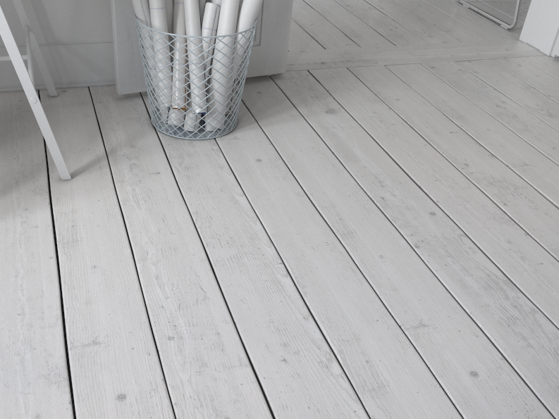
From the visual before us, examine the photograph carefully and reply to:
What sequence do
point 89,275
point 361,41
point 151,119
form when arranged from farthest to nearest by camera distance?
point 361,41 → point 151,119 → point 89,275

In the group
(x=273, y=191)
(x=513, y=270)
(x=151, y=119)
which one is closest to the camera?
(x=513, y=270)

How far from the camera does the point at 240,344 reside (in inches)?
50.4

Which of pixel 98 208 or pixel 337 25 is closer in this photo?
pixel 98 208

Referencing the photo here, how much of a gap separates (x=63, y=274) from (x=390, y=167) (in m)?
1.04

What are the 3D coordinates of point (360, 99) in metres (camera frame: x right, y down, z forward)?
(0.30, -0.41, 2.36)

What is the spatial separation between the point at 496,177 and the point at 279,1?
982 millimetres

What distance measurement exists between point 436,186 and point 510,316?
55 centimetres

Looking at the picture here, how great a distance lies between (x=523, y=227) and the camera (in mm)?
1749

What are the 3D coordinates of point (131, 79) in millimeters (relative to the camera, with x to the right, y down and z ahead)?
(-511, -448, 2143)

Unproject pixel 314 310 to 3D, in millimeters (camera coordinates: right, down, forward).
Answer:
(76, 224, 1388)

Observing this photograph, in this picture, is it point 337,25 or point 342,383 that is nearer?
point 342,383

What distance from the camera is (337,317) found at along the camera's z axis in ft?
4.51

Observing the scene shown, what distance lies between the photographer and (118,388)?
1.16 meters

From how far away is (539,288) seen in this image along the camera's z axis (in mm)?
1533

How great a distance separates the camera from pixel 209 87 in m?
1.97

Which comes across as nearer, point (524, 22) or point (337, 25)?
point (337, 25)

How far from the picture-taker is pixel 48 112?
2.05 metres

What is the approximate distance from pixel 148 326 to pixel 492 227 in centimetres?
98

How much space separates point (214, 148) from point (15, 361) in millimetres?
956

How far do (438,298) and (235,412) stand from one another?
0.58m

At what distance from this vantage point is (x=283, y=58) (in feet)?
7.90

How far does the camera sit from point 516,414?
47.6 inches
